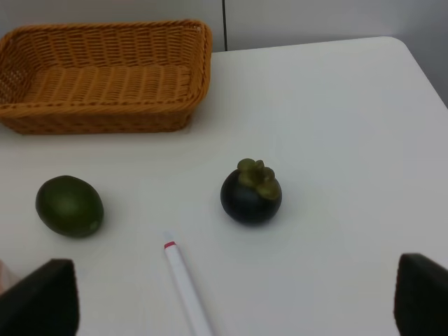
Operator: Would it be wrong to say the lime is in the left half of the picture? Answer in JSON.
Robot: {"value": "no"}
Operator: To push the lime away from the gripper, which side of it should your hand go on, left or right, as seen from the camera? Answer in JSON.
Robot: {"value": "right"}
